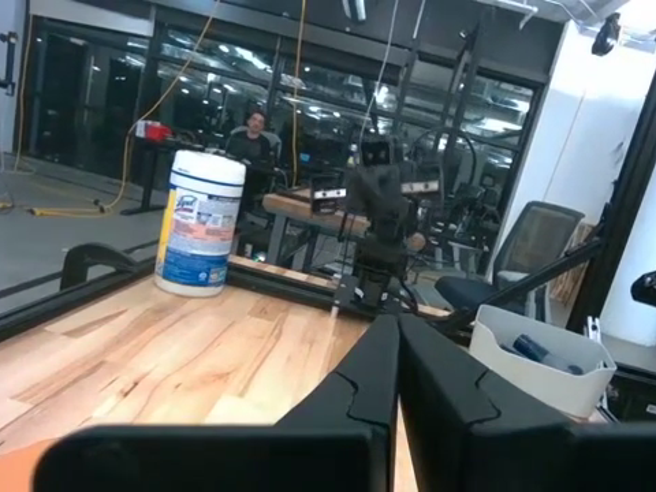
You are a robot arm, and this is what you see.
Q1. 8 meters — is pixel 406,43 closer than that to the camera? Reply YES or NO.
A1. YES

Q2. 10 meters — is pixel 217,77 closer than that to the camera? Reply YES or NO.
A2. YES

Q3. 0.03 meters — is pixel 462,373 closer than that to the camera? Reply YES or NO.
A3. NO

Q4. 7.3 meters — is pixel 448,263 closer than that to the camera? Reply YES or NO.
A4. YES

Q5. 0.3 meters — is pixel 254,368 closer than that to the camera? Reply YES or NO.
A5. NO

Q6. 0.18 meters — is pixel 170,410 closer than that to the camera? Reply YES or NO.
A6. NO

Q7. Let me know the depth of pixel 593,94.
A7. 4.26 meters

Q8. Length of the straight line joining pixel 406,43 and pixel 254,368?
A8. 4.86 meters

